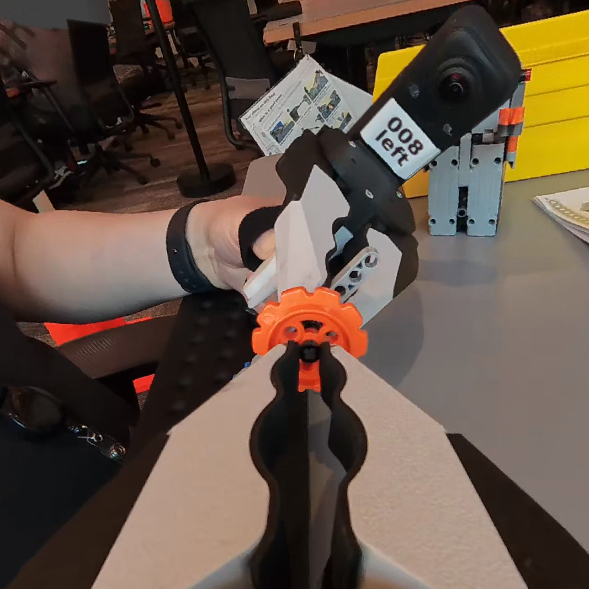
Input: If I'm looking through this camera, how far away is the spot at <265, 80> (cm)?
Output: 201.4 centimeters or so.
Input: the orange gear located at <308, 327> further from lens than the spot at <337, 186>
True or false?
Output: false
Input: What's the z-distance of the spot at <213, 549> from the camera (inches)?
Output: Depth: 2.5 inches.
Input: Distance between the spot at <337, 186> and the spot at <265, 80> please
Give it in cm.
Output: Just about 194.1 centimeters.
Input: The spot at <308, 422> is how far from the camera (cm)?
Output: Somewhere near 24.5 centimeters.
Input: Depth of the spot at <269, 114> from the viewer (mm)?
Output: 1575 millimeters.
